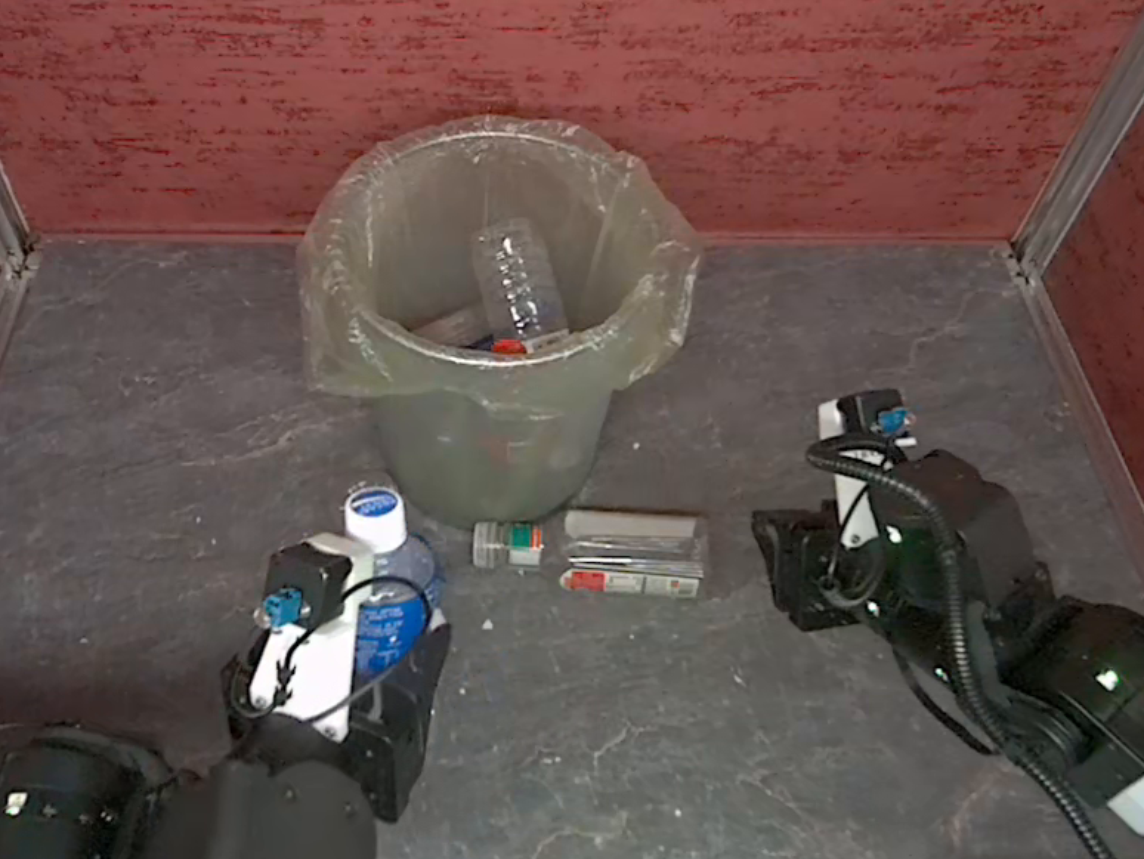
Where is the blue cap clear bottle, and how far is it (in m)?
(516, 293), 0.950 m
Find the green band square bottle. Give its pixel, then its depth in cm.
(602, 550), 99.0 cm
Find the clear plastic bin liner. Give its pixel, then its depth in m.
(557, 275), 0.982 m
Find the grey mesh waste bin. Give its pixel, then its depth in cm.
(559, 275), 98.2 cm
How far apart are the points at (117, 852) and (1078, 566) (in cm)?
88.2
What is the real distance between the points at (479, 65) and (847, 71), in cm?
37.2
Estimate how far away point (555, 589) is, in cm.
95.2
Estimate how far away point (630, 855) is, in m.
0.828
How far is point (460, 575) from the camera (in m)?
0.972
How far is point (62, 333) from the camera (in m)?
1.165
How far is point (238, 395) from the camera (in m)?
1.110
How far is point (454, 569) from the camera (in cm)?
97.8
